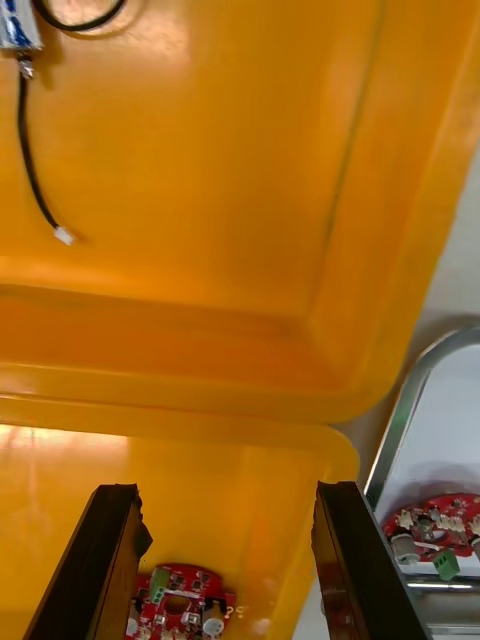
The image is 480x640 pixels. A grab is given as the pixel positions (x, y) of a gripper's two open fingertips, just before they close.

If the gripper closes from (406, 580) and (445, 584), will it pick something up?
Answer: No

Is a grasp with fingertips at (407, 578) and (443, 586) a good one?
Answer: No

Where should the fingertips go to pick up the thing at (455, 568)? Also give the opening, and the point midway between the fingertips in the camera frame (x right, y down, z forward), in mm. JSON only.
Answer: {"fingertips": [[425, 556], [461, 562]], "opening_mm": 32, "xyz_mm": [166, 194, 302]}

